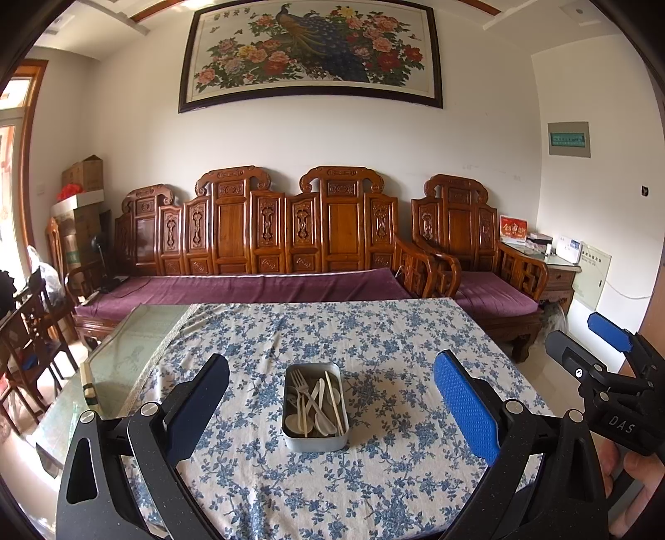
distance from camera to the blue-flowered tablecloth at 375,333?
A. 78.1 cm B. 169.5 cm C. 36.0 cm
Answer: A.
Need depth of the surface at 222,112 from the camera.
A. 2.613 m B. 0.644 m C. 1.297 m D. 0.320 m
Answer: C.
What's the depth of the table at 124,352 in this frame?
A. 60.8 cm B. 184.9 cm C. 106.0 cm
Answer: A.
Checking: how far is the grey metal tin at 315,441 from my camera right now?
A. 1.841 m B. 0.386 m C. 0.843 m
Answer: B.
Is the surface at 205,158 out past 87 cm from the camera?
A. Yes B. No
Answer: A.
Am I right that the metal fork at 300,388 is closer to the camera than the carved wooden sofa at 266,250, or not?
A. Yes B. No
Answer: A.
